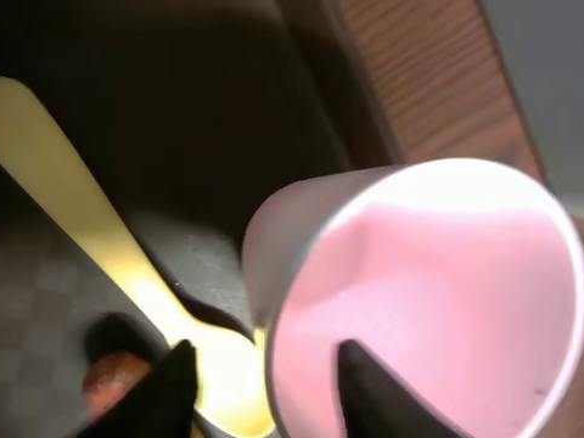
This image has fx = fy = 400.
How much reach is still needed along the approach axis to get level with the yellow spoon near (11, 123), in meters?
0.06 m.
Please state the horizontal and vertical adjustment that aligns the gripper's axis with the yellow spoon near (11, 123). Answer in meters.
The gripper should go 0.08 m to the left and 0.04 m up.
